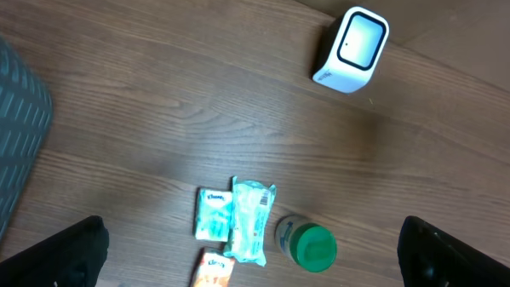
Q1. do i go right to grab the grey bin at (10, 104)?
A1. nope

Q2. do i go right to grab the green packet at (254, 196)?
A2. yep

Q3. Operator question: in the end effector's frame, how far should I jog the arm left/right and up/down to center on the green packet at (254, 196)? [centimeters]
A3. It's 2.1 centimeters to the right and 21.2 centimeters down in the gripper's frame.

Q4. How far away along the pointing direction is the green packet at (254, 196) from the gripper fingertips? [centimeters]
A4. About 28.4 centimeters.

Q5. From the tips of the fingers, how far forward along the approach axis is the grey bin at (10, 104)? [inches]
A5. Looks like 7.0 inches.

